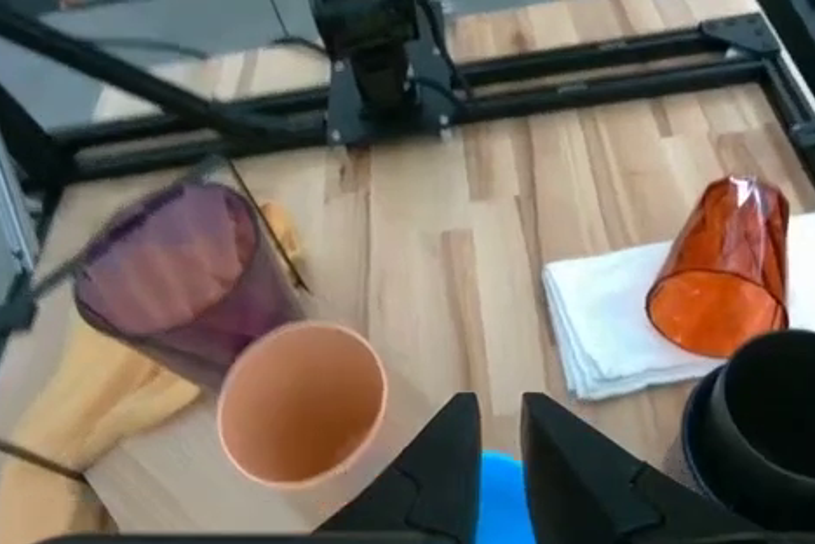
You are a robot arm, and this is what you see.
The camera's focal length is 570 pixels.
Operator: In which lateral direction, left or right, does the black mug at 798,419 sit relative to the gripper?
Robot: Right.
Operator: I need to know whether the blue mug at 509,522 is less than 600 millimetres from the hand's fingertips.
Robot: Yes.
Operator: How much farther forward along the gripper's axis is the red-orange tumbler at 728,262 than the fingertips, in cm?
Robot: 25.2 centimetres.
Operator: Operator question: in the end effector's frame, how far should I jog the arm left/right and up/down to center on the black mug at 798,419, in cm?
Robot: Right: 17.7 centimetres, down: 10.4 centimetres.
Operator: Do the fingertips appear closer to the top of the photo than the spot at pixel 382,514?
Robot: Yes.
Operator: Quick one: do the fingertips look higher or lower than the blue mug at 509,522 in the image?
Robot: Higher.
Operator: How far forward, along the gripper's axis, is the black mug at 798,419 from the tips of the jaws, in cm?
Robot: 17.4 centimetres.
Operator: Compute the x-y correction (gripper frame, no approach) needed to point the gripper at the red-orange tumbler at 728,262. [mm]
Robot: Right: 163 millimetres, down: 37 millimetres.
